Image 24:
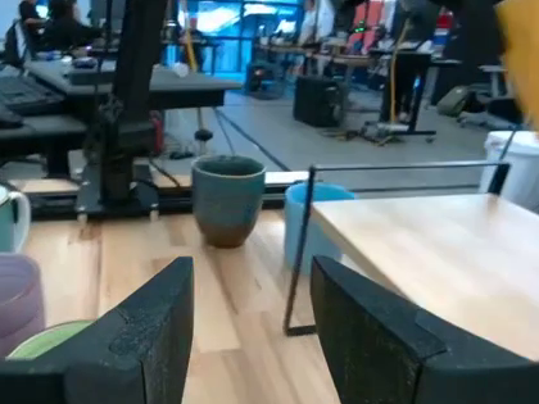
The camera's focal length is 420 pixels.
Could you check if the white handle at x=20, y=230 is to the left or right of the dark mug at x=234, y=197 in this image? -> left
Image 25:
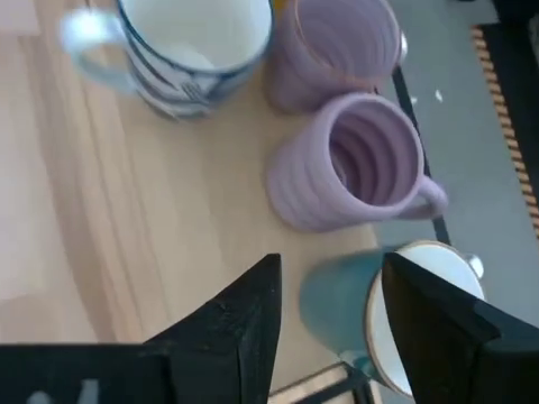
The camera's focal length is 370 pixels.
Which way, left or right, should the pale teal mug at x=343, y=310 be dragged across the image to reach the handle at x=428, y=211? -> right
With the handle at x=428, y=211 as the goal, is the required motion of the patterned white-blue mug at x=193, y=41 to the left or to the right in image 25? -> right
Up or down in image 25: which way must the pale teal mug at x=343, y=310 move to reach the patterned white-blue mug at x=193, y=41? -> up
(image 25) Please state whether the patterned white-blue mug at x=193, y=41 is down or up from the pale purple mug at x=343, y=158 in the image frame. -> up
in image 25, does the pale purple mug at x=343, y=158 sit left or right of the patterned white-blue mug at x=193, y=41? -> right
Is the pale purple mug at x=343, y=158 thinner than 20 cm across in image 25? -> yes
